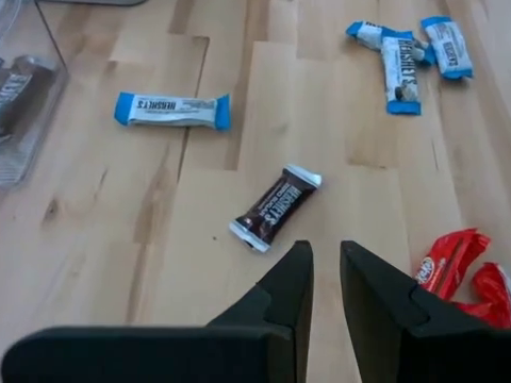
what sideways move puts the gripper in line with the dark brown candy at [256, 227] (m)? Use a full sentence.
The sideways correction needed to align the end effector with the dark brown candy at [256, 227] is 0.04 metres left.
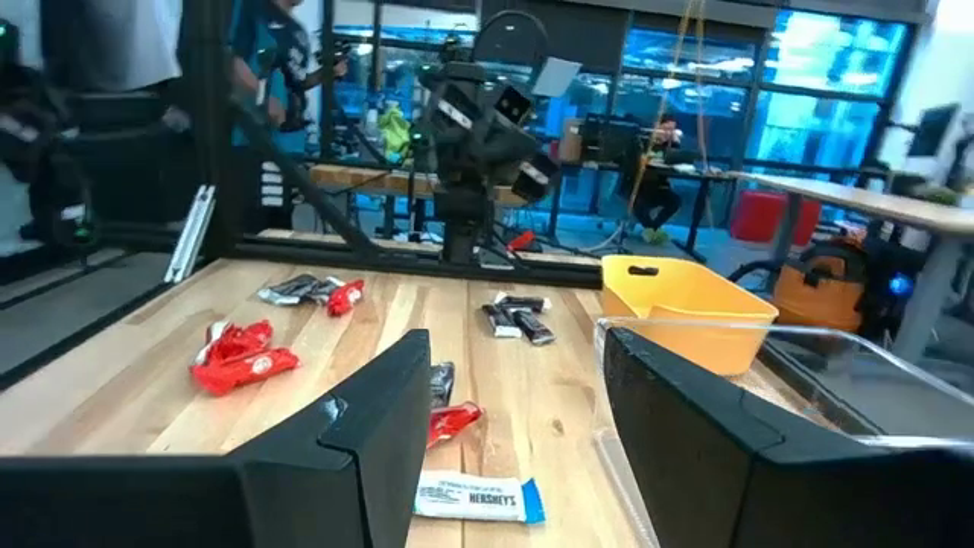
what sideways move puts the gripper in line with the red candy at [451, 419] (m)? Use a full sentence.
The sideways correction needed to align the end effector with the red candy at [451, 419] is 0.04 metres left.
